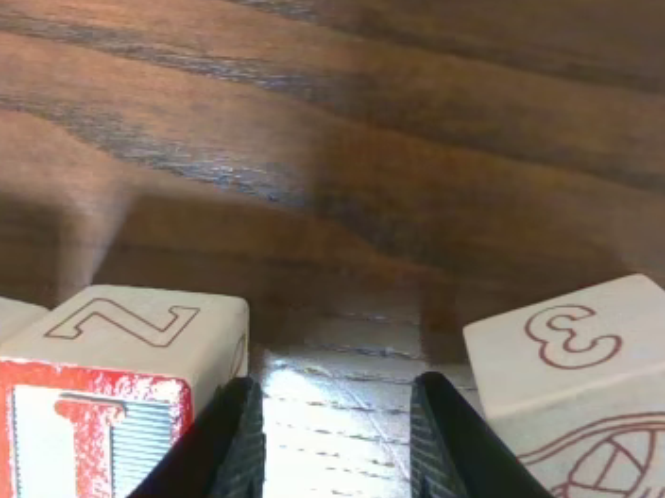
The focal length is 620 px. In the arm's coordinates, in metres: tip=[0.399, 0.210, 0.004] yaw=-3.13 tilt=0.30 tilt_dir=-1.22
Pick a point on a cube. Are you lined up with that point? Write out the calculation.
Cube: pixel (618, 408)
Where the gripper would land: (336, 383)
Offset right in the image ≈ 0.037 m
Offset up in the image ≈ 0.013 m, after correcting for the viewing angle (in raw pixels, the point is below the landing spot)
Image right, in the arm's axes = (cos(yaw), sin(yaw)) = (cos(-3.13), sin(-3.13)) = (-1.000, -0.012)
Image up, in the arm's axes = (-sin(yaw), cos(yaw)) = (0.012, -1.000)
Move = offset right · image right + offset up · image up = 0.037 · (-1.000, -0.012) + 0.013 · (0.012, -1.000) = (-0.037, -0.013) m
New position = tip + move = (0.399, 0.210) + (-0.037, -0.013) = (0.362, 0.197) m
Distance to move = √((-0.037)² + (-0.013)²) = 0.039 m
Lined up (within 0.02 m)? 0.039 ≥ 0.02, so no
